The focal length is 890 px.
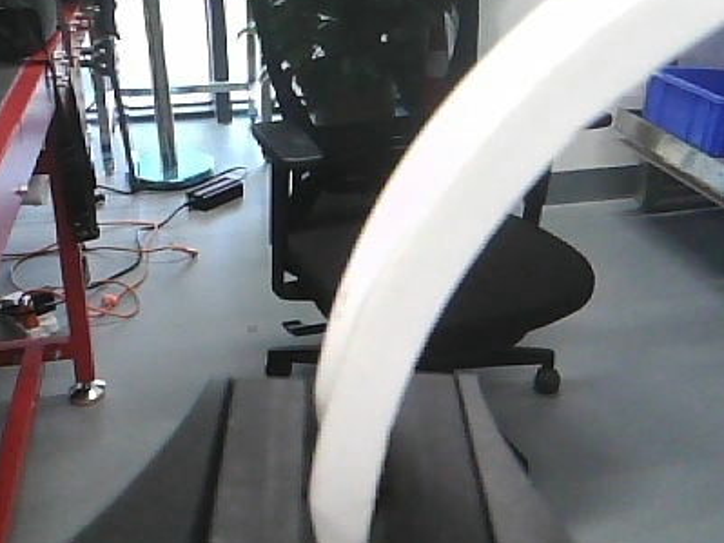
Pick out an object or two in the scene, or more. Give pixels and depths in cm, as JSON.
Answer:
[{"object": "white curved PVC pipe", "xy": [492, 131], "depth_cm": 7.9}]

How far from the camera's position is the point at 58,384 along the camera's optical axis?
6.363 ft

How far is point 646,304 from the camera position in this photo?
223.9 centimetres

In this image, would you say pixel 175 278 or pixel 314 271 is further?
pixel 175 278

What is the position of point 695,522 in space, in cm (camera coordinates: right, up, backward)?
(56.8, -42.3, -161.7)

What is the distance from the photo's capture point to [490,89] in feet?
0.271

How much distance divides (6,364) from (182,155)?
1360 mm

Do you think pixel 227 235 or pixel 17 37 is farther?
pixel 227 235

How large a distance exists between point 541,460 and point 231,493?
1.727m

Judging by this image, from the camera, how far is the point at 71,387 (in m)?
1.899

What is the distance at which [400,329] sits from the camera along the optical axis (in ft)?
0.276

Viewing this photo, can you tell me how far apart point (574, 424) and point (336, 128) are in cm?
75.1

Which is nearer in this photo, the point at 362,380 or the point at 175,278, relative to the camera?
the point at 362,380

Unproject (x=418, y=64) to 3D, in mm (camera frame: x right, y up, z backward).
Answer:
(114, 413, -1763)

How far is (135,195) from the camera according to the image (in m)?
2.791

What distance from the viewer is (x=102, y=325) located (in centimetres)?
214.2

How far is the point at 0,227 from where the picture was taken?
1047 millimetres

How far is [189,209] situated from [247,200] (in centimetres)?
18.2
